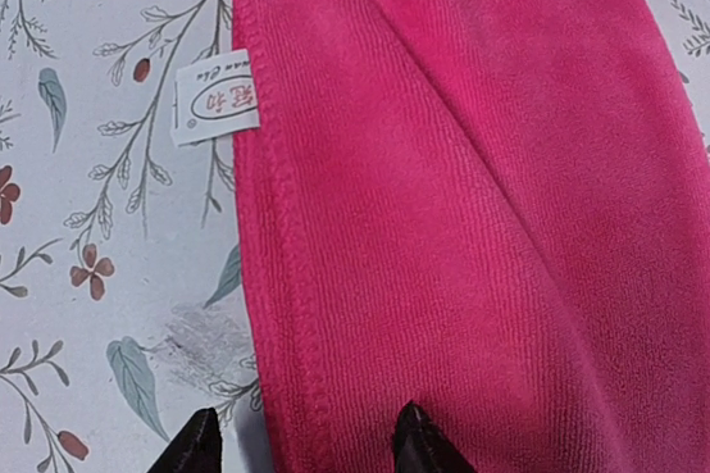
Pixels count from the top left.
Prompt: How far is the white tag beyond where the jaws currently end, along the gripper axis?
Response: 5.7 cm

Prompt: What's the forward offset of the pink towel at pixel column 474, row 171 from the fingertips along the tool axis?
Response: 2.8 cm

Prompt: In the wrist camera's image, what's the vertical gap between the white tag and the gripper's pointing direction?
Response: 6.3 cm up

Prompt: what in-plane offset gets the end effector aligned with the pink towel in the wrist cam view
Response: 3.9 cm right; 5.3 cm up

